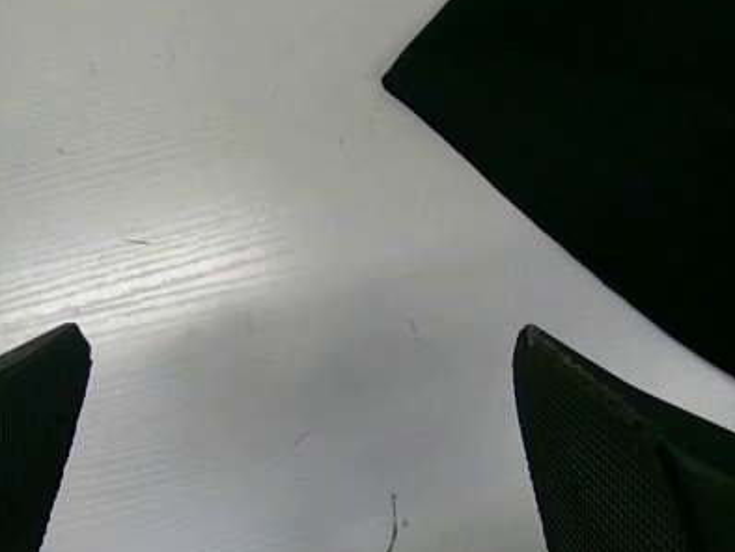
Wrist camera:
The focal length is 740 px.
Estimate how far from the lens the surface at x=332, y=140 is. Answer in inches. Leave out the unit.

15

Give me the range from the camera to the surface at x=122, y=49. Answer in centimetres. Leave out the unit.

36

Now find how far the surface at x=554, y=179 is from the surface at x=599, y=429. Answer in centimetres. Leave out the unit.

31

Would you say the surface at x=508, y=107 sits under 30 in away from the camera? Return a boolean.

True

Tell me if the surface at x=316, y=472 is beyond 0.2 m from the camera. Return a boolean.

True

